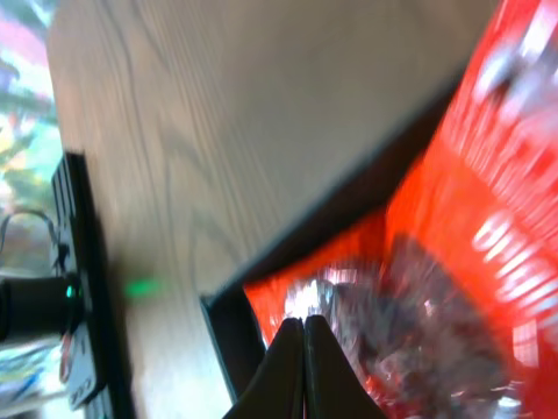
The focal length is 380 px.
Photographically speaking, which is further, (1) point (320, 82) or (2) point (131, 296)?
(2) point (131, 296)

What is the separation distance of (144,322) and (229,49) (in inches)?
10.01

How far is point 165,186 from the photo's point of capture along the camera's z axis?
0.353m

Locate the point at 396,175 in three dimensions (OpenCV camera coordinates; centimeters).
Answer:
(3.9, -1.1, 12.3)

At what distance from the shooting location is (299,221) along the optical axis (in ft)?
0.425

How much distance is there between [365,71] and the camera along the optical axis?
8.30 inches

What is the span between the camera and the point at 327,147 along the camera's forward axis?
0.226 m

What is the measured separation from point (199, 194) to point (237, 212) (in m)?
0.052

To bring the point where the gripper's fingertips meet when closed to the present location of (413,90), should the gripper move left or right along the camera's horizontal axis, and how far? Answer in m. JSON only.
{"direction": "right", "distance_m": 0.064}

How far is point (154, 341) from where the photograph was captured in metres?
0.342

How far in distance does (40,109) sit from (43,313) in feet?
3.196

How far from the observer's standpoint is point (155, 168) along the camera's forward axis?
0.371m

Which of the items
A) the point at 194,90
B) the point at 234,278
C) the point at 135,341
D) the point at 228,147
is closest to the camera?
the point at 234,278

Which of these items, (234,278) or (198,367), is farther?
(198,367)

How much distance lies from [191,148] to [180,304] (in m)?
0.132

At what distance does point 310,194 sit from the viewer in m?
0.231

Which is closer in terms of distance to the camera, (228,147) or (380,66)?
(380,66)

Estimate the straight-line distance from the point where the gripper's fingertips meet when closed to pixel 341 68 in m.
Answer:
0.178

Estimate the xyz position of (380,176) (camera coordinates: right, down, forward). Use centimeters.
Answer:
(3.3, -1.1, 12.1)

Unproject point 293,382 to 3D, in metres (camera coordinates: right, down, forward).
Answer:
(0.003, 0.030, 0.065)

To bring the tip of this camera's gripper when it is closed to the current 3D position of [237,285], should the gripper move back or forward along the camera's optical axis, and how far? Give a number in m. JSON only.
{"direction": "forward", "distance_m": 0.057}

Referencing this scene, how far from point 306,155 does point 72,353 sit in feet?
1.079

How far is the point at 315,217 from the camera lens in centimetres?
12.8

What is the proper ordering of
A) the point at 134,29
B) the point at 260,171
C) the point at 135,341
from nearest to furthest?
the point at 260,171 → the point at 135,341 → the point at 134,29

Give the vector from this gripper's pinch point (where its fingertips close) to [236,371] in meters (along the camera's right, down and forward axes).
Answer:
(-0.022, 0.030, 0.056)

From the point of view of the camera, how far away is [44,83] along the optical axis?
3.488 feet

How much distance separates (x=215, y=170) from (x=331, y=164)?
0.374ft
